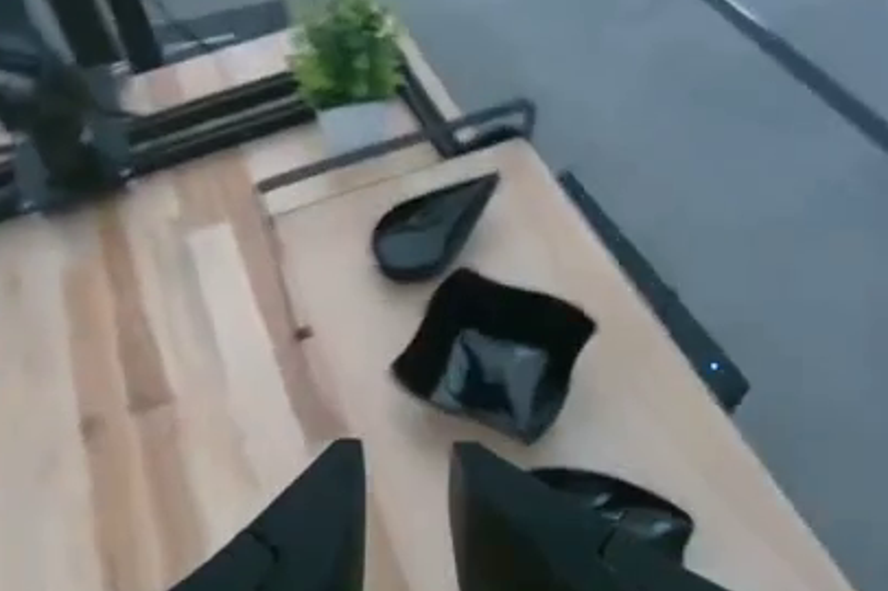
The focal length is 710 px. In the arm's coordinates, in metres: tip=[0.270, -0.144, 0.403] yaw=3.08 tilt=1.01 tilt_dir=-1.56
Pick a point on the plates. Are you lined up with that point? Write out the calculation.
Plates: at (499, 353)
Where the gripper would land if it went straight down: below the image
Error right in the image ≈ 0.056 m
Error up in the image ≈ 0.190 m
Image right, in the arm's axes = (cos(yaw), sin(yaw)) = (cos(3.08), sin(3.08)) = (-0.998, 0.062)
Image up, in the arm's axes = (-sin(yaw), cos(yaw)) = (-0.062, -0.998)
Move = error right × image right + error up × image up = 0.056 × (-0.998, 0.062) + 0.190 × (-0.062, -0.998) = (-0.068, -0.186) m
Target = tip + move = (0.270, -0.144) + (-0.068, -0.186) = (0.202, -0.330) m
Distance to move = √((-0.068)² + (-0.186)²) = 0.198 m
Lined up (within 0.02 m)? 0.198 ≥ 0.02, so no
